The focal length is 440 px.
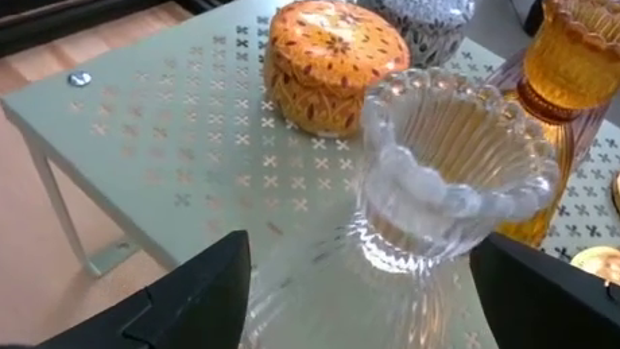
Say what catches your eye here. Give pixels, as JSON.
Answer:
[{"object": "clear ribbed glass holder", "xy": [425, 221]}]

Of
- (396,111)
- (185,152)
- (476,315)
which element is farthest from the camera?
(185,152)

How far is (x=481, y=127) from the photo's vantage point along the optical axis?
91 mm

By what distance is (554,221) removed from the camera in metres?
0.198

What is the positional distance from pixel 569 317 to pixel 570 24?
94 millimetres

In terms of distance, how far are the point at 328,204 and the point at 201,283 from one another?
0.104 m

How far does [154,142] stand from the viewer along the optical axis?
0.589ft

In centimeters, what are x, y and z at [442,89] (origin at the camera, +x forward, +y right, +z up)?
(9.0, 2.7, 1.7)

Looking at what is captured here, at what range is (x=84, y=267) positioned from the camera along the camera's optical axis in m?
0.290

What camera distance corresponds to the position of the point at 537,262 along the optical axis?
8.4 centimetres

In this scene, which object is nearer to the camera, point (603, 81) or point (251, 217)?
point (603, 81)

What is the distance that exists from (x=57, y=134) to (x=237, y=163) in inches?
2.75

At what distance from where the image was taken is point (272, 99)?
19.2 cm

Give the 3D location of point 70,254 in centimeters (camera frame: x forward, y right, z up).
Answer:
(29.9, -16.0, -5.3)

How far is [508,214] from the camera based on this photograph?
72 millimetres

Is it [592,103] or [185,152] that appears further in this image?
[185,152]

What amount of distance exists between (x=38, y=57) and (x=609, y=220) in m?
0.461

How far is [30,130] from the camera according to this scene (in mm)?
176
